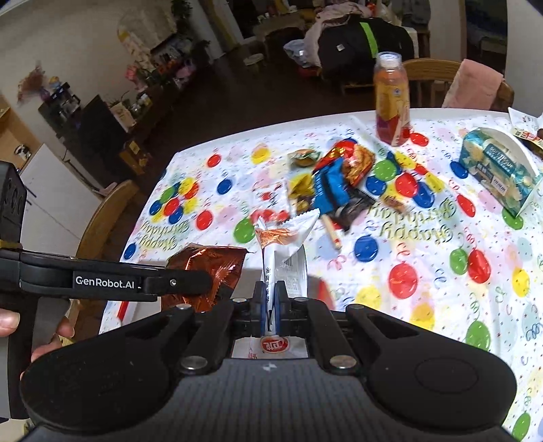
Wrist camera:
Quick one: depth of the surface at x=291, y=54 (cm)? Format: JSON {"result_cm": 213.6}
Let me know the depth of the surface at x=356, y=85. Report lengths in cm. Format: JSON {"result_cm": 168.8}
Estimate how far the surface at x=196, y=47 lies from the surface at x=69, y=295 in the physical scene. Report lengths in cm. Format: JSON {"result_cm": 454.7}
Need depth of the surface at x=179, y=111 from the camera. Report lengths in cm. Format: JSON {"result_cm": 277.9}
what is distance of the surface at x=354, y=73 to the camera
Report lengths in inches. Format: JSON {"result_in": 60.7}
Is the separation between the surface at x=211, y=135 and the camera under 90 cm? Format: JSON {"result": false}
